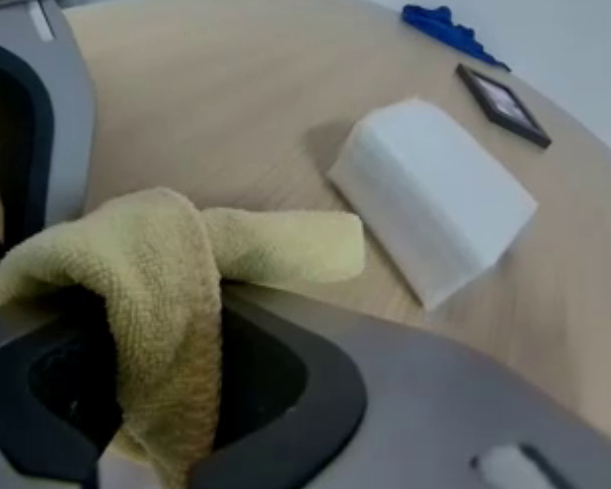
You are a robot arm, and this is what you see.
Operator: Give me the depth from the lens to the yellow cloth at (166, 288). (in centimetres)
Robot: 7.8 centimetres.
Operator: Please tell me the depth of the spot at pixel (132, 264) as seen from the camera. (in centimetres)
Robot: 7.2 centimetres.
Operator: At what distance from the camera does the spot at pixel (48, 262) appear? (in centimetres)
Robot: 6.5 centimetres.
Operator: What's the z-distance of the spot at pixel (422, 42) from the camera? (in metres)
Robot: 0.521 metres.
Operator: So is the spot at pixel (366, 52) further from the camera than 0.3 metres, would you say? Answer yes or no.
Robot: Yes.
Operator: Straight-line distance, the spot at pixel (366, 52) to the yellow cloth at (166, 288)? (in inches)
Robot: 16.7 inches.
